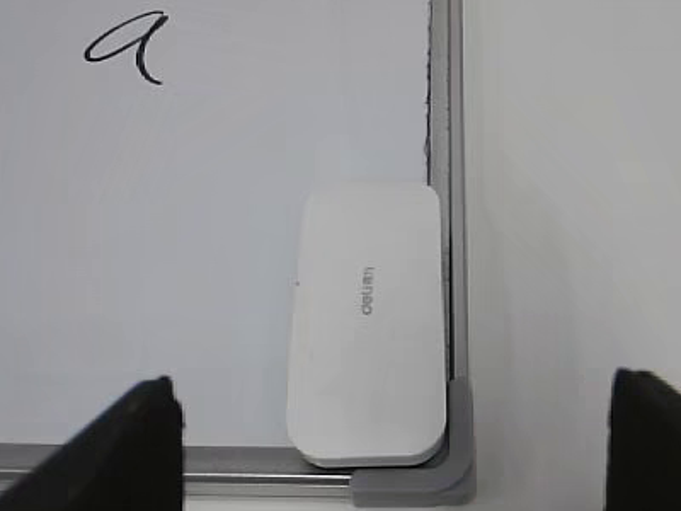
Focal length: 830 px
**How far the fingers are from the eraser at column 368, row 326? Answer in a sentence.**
That's about 22.2 cm.

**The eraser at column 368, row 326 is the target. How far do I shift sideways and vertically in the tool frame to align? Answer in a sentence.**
Go 0.6 cm to the left and 9.5 cm down.

